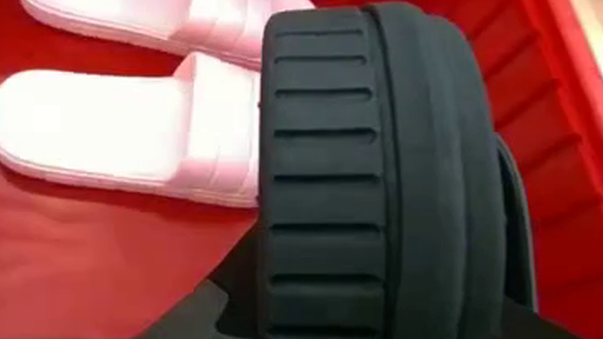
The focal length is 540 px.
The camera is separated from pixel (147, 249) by 373 millimeters.
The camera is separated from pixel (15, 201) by 357 millimeters.
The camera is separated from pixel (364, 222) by 63 millimeters.
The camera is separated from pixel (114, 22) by 411 millimeters.
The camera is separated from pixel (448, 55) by 72 millimeters.
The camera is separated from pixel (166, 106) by 373 millimeters.
